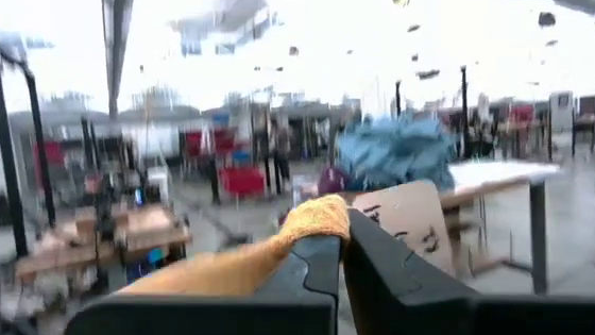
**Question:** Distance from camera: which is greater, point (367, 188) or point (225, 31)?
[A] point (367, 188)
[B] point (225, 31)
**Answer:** [B]

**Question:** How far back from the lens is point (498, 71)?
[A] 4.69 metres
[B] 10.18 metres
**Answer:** [A]

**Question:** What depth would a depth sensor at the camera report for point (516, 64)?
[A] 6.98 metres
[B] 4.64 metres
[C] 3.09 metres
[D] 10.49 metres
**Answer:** [B]

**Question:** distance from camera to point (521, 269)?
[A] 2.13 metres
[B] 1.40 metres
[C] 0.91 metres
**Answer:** [A]

